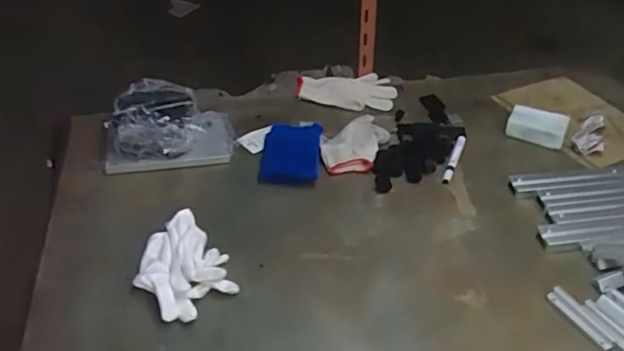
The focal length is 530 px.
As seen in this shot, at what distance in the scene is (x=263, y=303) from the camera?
739 mm

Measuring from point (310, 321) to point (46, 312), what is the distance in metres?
0.329

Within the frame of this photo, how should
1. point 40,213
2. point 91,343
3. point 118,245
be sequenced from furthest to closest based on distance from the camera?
point 40,213, point 118,245, point 91,343

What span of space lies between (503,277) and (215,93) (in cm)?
71.2

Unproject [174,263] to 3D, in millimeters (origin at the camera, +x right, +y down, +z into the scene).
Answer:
(-182, 118, 739)

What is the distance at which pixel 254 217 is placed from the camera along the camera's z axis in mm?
854

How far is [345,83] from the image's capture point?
1.162m

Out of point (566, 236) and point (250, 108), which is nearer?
point (566, 236)

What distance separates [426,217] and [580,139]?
1.238 ft

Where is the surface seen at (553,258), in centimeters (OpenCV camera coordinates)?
(36.3, 12.6, 77.5)

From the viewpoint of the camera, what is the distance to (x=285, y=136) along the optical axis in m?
1.023

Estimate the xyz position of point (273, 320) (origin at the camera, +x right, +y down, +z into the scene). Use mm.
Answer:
(-50, 190, 714)

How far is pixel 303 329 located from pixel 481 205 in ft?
1.199

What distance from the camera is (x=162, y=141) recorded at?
2.977 feet

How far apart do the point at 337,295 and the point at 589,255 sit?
0.390m

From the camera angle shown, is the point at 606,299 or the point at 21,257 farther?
the point at 21,257

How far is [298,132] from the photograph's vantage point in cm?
103.0

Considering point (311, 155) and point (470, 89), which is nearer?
point (311, 155)

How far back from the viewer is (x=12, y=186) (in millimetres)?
1372

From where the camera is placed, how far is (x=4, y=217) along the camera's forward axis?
1.435m

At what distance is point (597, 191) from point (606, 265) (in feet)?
0.555

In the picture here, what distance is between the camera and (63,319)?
2.270ft

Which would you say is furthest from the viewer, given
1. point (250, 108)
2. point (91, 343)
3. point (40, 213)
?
point (40, 213)
